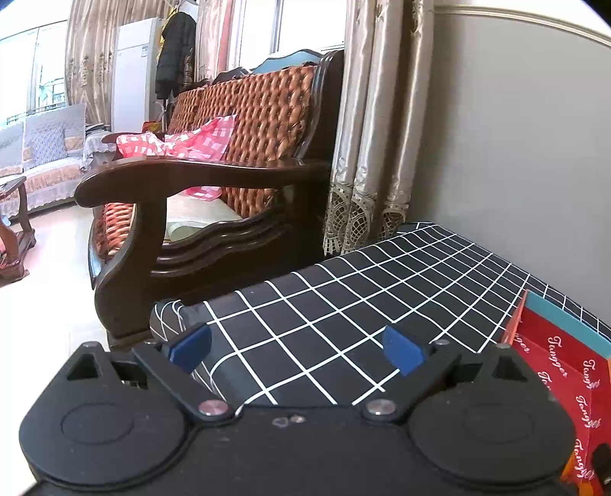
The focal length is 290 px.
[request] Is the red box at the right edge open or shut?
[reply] The red box is open.
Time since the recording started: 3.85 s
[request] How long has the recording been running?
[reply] 3.85 seconds
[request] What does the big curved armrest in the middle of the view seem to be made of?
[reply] It seems to be made of dark, polished wood.
[request] Could you estimate how far the point at (x=366, y=274) is from the camera? Use cm. Answer in a sentence.
[reply] Relative to the camera, the point at (x=366, y=274) sits at a depth of 36.8 cm.
[request] Measure how far the point at (x=117, y=270) and the point at (x=488, y=151) are from each other. Use cm. Answer in a sentence.
[reply] The 3D distance between the point at (x=117, y=270) and the point at (x=488, y=151) comes to 80.3 cm.
[request] Identify the one closer to the camera: the wooden sofa at (x=214, y=183) or the point at (x=277, y=334). Answer in a sentence.
[reply] Of the point at (x=277, y=334) and the wooden sofa at (x=214, y=183), the one nearer the lens is the point at (x=277, y=334).
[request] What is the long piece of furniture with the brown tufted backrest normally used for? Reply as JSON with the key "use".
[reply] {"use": "sitting on"}
[request] Judging from the image, how far is the wooden sofa at (x=214, y=183) from the point at (x=88, y=91)? Use cm. Answer in a sentence.
[reply] The Euclidean distance from the wooden sofa at (x=214, y=183) to the point at (x=88, y=91) measures 286.1 cm.
